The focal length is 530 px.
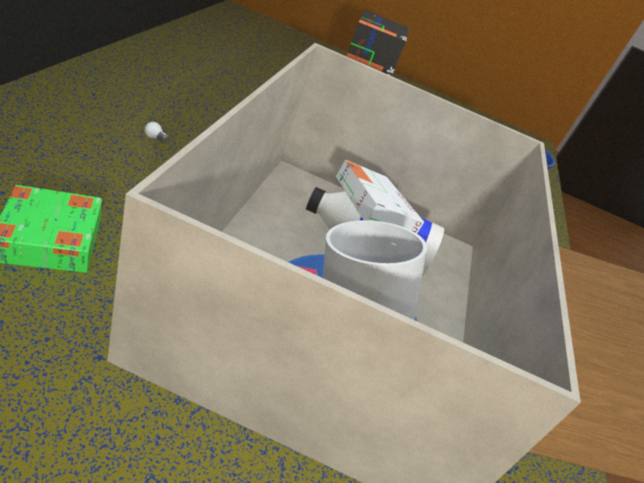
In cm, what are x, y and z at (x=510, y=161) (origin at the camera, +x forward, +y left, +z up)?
(65.1, -23.1, 9.8)

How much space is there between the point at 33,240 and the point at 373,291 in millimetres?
298

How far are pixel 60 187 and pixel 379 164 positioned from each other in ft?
1.25

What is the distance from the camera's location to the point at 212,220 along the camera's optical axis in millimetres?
528

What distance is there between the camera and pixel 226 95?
2.778 feet

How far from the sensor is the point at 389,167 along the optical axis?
701 millimetres

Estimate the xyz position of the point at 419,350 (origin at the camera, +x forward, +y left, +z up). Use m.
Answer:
(0.327, -0.060, -0.067)

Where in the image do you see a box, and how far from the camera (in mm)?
(49, 229), 479 mm

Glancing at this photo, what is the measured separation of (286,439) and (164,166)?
228 millimetres

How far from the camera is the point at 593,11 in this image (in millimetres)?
1016

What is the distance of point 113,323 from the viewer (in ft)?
1.31

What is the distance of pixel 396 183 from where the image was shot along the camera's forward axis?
710 millimetres

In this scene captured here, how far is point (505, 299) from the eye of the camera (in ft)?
1.66

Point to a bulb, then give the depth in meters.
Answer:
[156, 132], 0.675 meters

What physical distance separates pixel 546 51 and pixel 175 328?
1.00 meters

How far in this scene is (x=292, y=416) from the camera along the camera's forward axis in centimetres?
39.8

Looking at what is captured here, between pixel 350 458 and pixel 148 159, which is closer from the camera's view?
pixel 350 458

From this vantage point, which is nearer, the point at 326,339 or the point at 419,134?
the point at 326,339

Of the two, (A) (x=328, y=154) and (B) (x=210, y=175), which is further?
(A) (x=328, y=154)
